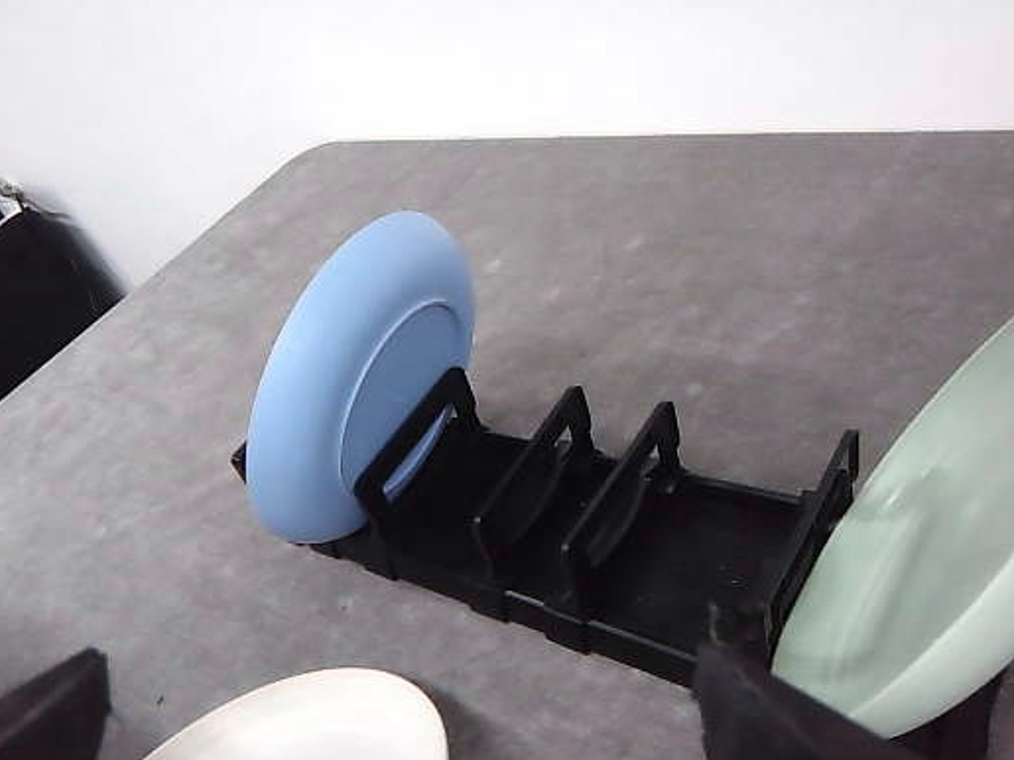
Work out how long the blue plate at <379, 321> is. (Unit: centimetres) Answer in JSON. Answer: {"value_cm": 18.5}
